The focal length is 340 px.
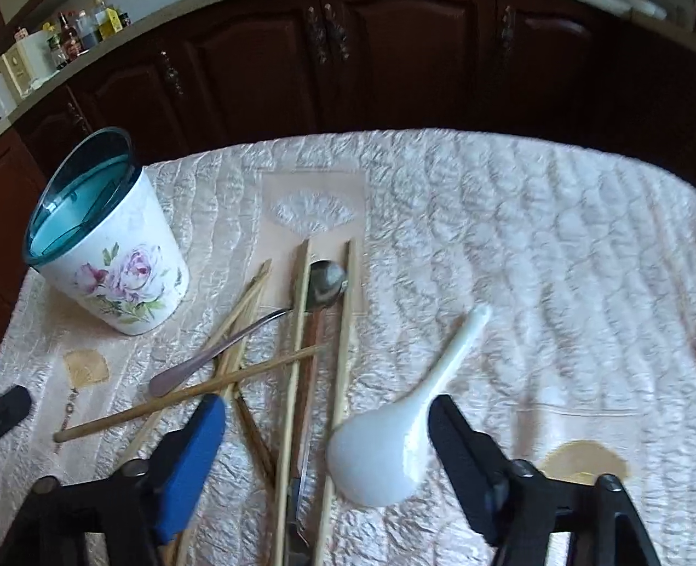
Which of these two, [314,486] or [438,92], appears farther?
[438,92]

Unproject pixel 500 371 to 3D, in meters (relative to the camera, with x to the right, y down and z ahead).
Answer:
(0.095, 0.052, 0.188)

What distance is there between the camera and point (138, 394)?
0.673 feet

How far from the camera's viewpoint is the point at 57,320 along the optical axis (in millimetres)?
261

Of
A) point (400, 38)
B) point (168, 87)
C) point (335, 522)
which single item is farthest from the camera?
point (168, 87)

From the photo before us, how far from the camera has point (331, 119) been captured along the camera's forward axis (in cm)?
81.1

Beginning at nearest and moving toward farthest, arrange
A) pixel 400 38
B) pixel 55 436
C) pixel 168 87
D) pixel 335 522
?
1. pixel 335 522
2. pixel 55 436
3. pixel 400 38
4. pixel 168 87

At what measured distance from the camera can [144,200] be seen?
0.652ft

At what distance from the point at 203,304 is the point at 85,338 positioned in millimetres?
135

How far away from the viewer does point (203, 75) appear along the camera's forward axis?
698 millimetres

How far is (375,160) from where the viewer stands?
0.900 ft

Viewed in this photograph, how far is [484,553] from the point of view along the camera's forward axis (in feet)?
0.399

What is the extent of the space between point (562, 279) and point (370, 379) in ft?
0.542

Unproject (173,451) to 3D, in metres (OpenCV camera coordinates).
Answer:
(-0.045, 0.044, 0.072)

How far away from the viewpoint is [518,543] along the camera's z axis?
0.044 metres

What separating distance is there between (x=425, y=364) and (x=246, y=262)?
163 millimetres

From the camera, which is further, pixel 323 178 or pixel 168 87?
pixel 168 87

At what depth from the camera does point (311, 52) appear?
0.664m

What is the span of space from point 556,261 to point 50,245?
0.404 m

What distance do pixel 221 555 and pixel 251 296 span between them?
176mm

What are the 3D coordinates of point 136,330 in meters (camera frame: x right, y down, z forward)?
(-0.174, 0.036, 0.238)

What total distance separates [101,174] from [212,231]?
12.1cm
